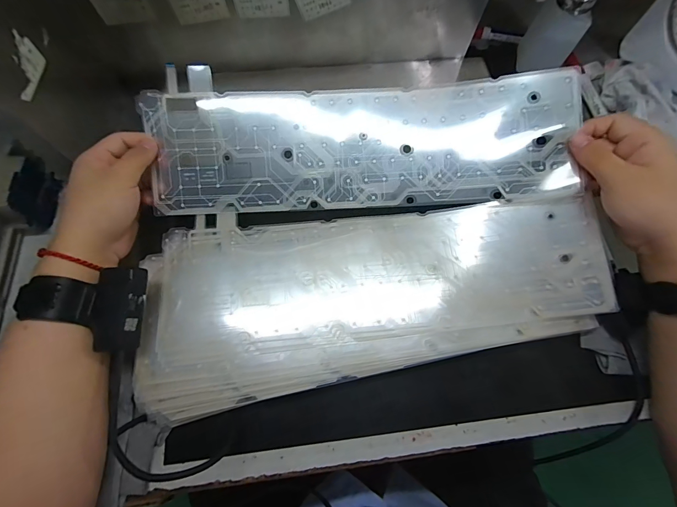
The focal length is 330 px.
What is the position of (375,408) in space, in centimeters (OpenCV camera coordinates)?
(3.5, 14.9, 32.0)

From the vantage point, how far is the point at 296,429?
0.308m

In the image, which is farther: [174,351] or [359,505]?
[359,505]

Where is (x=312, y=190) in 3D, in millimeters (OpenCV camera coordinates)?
(-28, -68, 356)

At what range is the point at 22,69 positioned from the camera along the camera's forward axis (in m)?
0.294

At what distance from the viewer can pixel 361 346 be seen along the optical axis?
0.311 meters

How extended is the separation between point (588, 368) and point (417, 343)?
178 millimetres

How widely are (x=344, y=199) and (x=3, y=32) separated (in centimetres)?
32.3

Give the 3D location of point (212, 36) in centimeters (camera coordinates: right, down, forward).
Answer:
(-15.6, -26.8, 40.9)

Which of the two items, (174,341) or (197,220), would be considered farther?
(197,220)

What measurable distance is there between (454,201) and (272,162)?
0.642 ft

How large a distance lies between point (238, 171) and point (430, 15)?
30.4cm

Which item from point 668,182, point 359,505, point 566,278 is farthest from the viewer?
point 359,505

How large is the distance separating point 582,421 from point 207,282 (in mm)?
385

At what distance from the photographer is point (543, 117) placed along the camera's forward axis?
12.72 inches

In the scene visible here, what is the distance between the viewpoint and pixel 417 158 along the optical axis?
348 millimetres

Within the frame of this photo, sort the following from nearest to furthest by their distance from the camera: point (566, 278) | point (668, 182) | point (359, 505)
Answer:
point (668, 182), point (566, 278), point (359, 505)

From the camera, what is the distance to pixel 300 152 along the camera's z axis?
352mm

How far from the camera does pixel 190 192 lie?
0.353 metres

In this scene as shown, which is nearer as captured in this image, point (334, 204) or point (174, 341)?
point (174, 341)

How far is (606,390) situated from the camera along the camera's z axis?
32.4 centimetres

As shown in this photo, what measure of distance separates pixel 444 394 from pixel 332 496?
21.1cm

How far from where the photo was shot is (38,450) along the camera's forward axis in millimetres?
247
